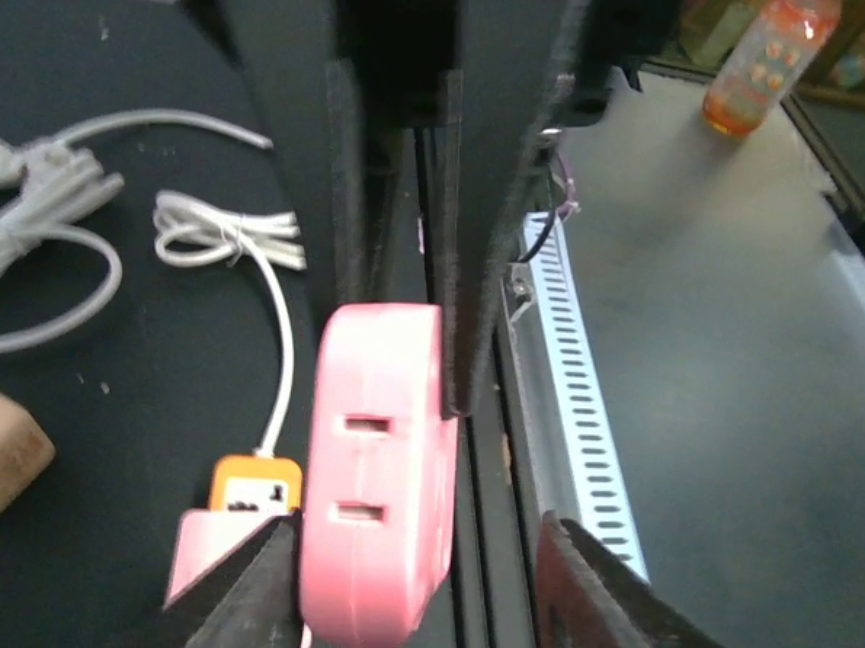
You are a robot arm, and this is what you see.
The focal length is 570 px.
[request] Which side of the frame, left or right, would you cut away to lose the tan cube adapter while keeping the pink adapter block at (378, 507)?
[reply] left
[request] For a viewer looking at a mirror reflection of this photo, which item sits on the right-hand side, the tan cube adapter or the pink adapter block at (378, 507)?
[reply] the tan cube adapter
